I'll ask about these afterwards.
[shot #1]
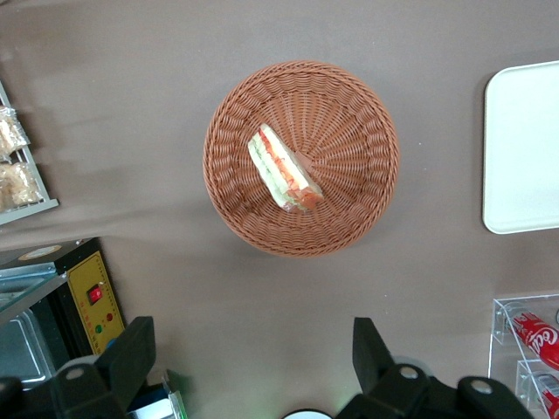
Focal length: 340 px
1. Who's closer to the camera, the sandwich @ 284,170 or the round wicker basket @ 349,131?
sandwich
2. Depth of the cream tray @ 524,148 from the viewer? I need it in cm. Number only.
54.2
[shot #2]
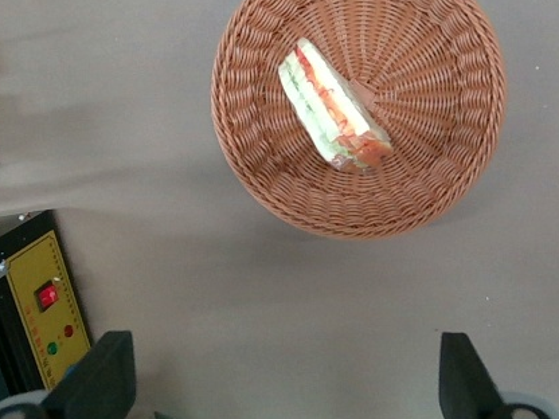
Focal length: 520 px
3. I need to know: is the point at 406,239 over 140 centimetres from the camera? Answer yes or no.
No
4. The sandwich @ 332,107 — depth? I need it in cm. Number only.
46.3
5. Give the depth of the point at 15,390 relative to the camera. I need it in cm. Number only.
56.6
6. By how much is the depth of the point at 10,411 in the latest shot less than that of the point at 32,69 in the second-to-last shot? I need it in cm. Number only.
41.7
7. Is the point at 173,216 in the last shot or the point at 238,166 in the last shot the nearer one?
point at 238,166 in the last shot
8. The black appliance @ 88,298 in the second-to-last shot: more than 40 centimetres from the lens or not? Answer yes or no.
Yes
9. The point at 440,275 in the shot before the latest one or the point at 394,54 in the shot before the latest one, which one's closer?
point at 394,54 in the shot before the latest one
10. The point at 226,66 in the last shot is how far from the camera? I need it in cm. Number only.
51.5
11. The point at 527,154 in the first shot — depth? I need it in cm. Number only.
54.5
